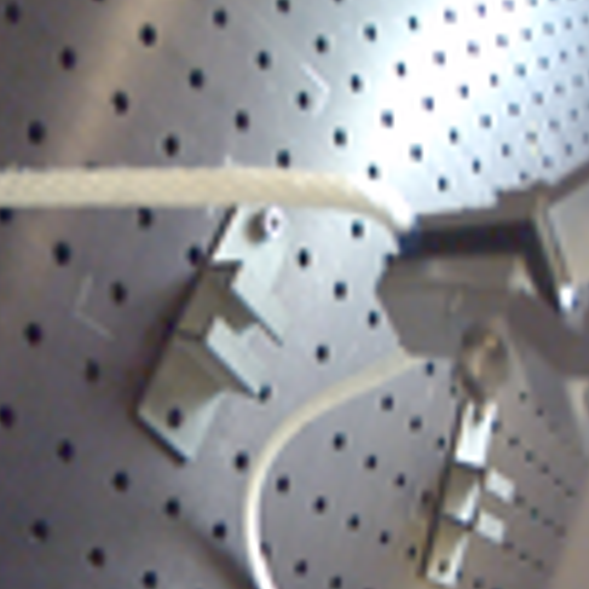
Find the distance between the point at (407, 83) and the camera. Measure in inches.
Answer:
12.3 in
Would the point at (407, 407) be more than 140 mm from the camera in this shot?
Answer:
yes
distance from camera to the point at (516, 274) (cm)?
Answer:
10.7 cm
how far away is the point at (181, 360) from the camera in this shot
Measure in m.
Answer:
0.233 m
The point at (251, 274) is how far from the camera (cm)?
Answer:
22.3 cm
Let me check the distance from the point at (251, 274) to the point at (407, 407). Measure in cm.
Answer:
12.9 cm
